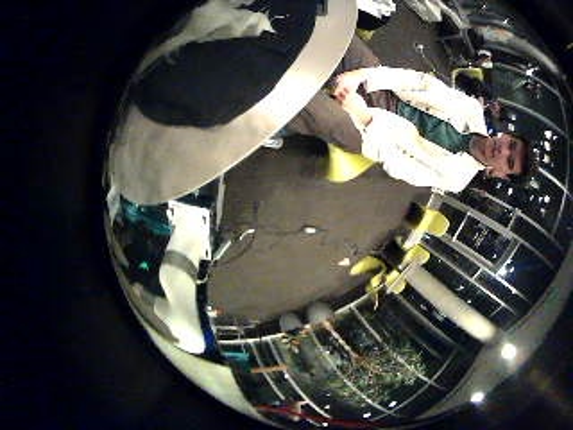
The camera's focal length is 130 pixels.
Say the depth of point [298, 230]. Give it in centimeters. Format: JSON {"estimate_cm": 127.3}
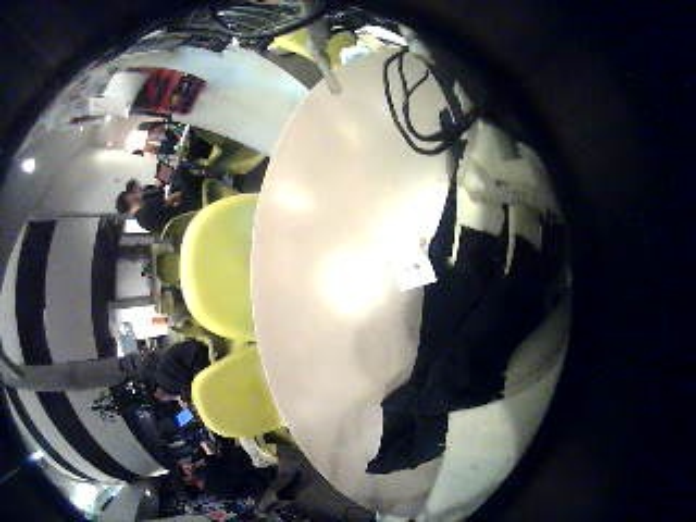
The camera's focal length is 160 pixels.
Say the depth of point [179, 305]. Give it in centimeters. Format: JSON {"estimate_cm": 288.4}
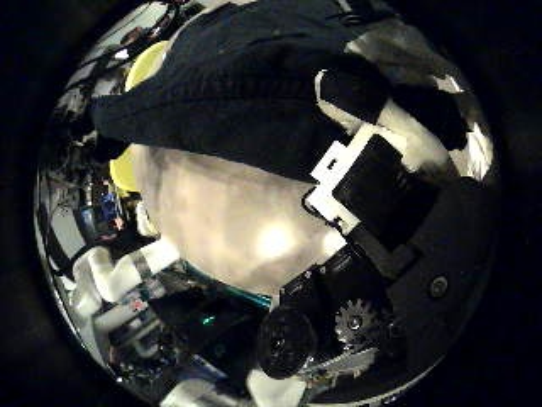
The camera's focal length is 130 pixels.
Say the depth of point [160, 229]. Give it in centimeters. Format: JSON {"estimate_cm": 28.4}
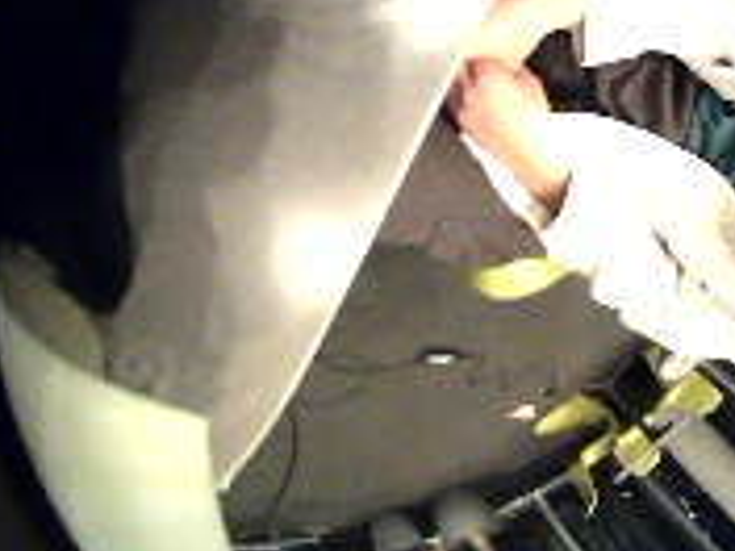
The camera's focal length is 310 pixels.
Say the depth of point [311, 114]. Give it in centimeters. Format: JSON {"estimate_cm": 9.0}
